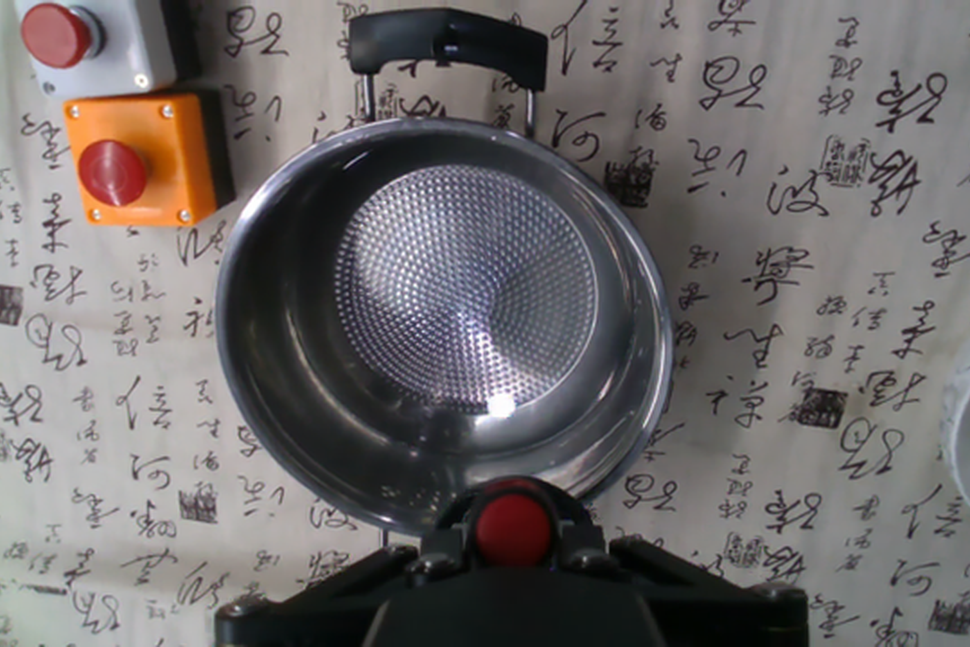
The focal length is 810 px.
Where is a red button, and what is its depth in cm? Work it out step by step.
Location: (112, 168)
Opposite edges: (88, 147), (137, 196)
Size in pixels = sqrt((137 - 88)^2 + (196 - 147)^2) = 69 px
True size ≈ 3.9 cm
Depth = focal length * true size / size in pixels = 810 * 3.9 / 69 = 45.8 cm
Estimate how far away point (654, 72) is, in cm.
51.3
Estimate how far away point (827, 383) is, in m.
0.584
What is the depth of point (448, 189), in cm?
54.6
